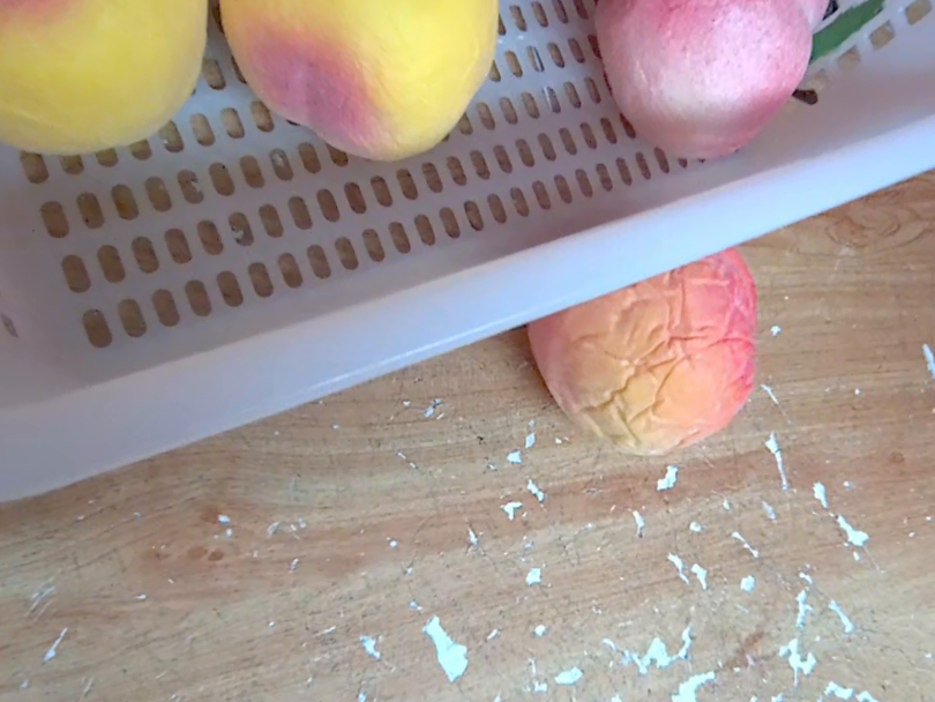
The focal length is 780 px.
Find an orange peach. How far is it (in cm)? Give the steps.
Position in the image: (648, 363)
Edge pixels: (558, 403), (756, 329)
Apparent span = √((756 − 558)² + (403 − 329)²) = 211 px
Real span ≈ 6.4 cm
Depth = focal length × real span / apparent span = 780 × 6.4 / 211 = 23.7 cm
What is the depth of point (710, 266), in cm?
23.1
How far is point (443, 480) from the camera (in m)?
0.26
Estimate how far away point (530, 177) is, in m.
0.28
